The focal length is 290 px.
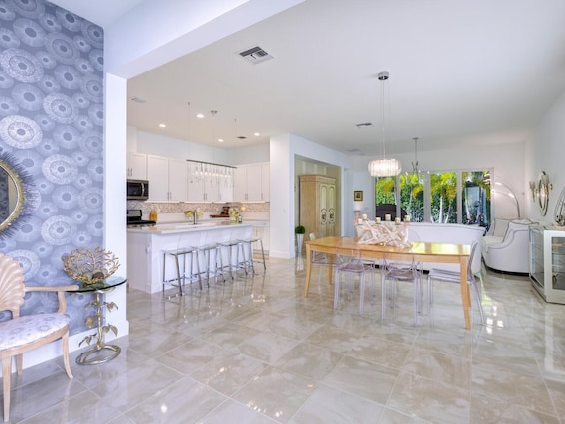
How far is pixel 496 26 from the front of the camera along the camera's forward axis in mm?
2554

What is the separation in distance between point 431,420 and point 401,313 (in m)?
1.72

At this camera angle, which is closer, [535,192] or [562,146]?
[562,146]

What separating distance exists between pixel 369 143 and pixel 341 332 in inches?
233

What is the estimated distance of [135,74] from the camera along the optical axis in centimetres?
277

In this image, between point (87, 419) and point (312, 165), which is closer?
point (87, 419)

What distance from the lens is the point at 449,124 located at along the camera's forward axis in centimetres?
573

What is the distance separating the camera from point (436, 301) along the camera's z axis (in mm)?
3629

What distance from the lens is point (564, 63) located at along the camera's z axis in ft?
10.5

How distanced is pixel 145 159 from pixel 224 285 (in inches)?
138

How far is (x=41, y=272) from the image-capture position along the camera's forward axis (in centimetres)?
237

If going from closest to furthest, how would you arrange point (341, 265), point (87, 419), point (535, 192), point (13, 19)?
point (87, 419) < point (13, 19) < point (341, 265) < point (535, 192)

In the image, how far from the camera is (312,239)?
423cm

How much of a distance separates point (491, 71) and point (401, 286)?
312cm

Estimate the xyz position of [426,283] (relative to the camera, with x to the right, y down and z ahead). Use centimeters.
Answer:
(226, 112, 437)

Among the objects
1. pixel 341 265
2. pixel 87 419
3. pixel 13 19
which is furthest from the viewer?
pixel 341 265

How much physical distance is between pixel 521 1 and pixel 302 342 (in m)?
3.41

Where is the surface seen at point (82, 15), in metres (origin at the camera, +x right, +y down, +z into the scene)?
(-1.72, -1.70, 2.56)

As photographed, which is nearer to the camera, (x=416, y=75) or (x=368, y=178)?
(x=416, y=75)

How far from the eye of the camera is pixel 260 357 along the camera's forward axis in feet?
7.67

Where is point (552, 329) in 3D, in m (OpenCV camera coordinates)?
(2.70, 1.17, 2.72)

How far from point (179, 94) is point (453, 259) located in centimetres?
428

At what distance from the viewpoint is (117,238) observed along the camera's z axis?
2798mm
